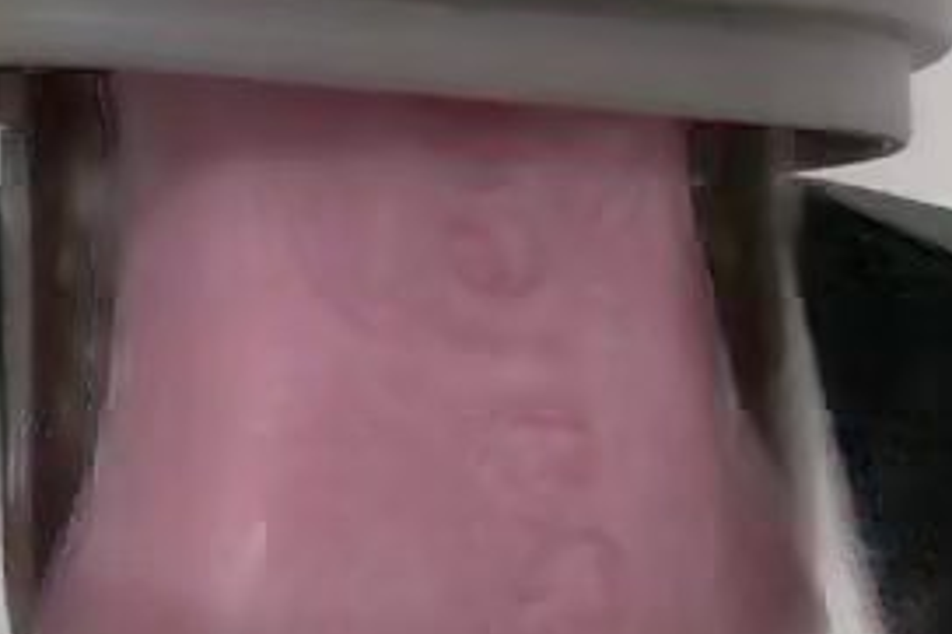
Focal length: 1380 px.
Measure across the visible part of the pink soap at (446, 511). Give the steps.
True span ≈ 4.5 cm
Opposite edges: (84, 479), (805, 543)
Span in the image = √((805 - 84)² + (543 - 479)²) = 724 px
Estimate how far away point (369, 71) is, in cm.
7.2
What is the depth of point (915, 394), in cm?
8.2
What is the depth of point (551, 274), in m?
0.078
